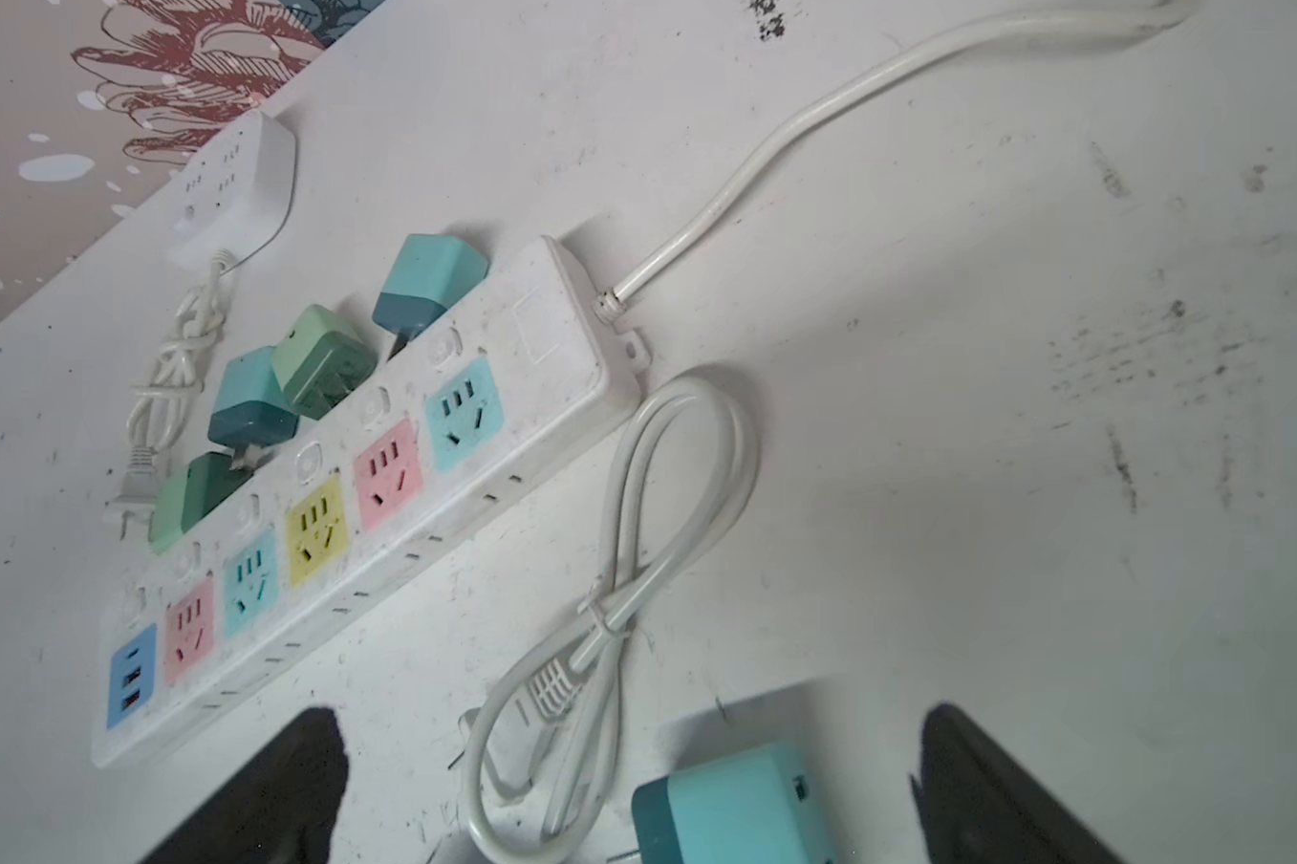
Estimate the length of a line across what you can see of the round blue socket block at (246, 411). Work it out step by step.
Real size ≈ 5.0 cm
Edges: (228, 362), (260, 445)
Size in pixels = sqrt((260 - 228)^2 + (445 - 362)^2) = 89 px
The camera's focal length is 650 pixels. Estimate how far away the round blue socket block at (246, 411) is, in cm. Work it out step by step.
Depth = focal length * real size / size in pixels = 650 * 5.0 / 89 = 36.5 cm
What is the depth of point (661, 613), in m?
0.218
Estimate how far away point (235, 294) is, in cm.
43.7
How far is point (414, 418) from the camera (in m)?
0.263
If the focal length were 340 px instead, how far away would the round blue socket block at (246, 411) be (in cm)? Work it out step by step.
Depth = focal length * real size / size in pixels = 340 * 5.0 / 89 = 19.1 cm
